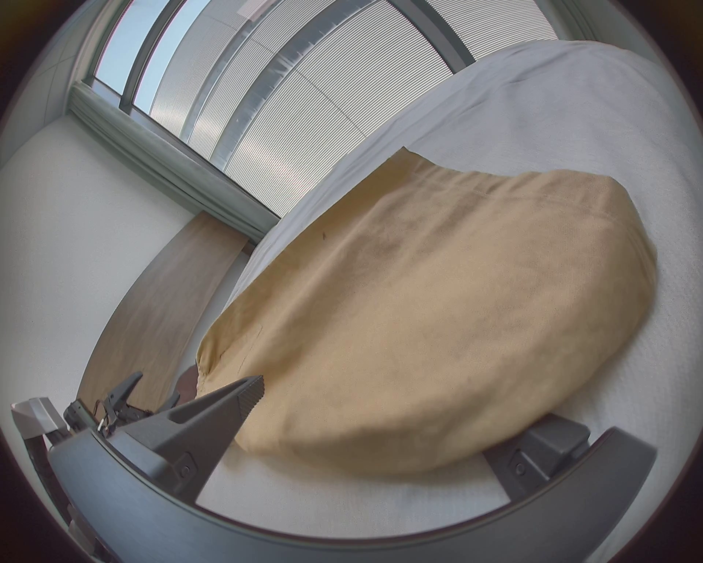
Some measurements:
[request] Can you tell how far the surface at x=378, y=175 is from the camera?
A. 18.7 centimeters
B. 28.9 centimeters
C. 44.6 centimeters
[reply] A
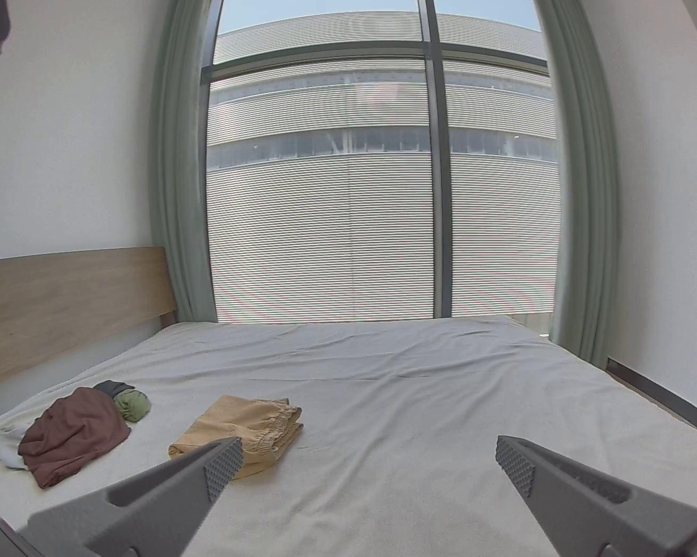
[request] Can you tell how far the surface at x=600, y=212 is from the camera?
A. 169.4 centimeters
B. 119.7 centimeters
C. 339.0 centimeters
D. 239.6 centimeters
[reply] B
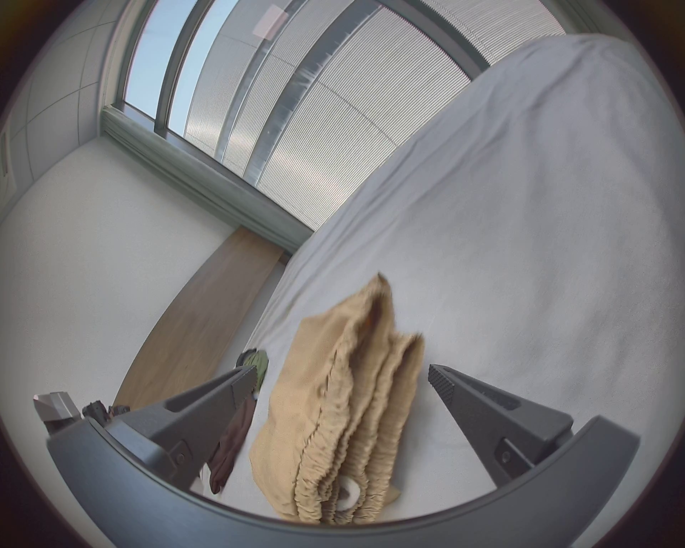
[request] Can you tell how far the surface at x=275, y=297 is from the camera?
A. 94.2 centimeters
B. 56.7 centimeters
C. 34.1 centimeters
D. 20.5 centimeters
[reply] A
